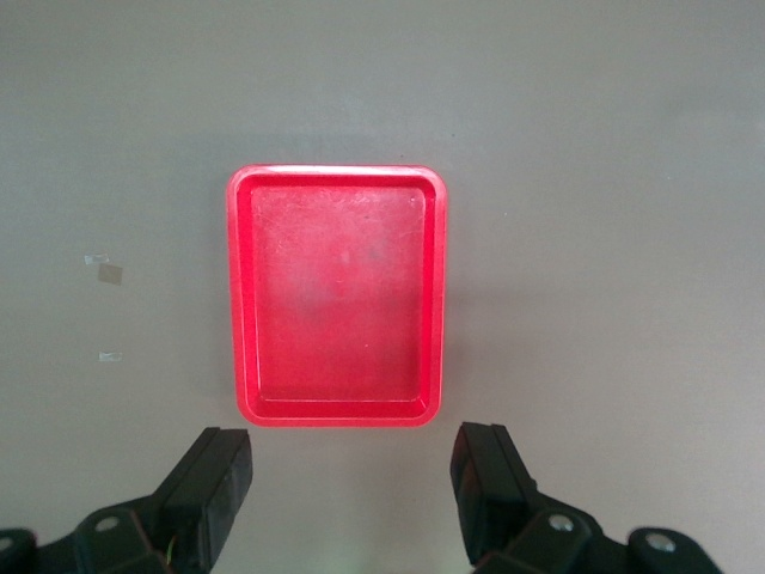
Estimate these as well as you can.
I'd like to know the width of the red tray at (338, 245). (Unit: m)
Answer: Something like 0.262 meters.
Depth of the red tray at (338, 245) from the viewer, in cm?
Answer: Approximately 59.0 centimeters.
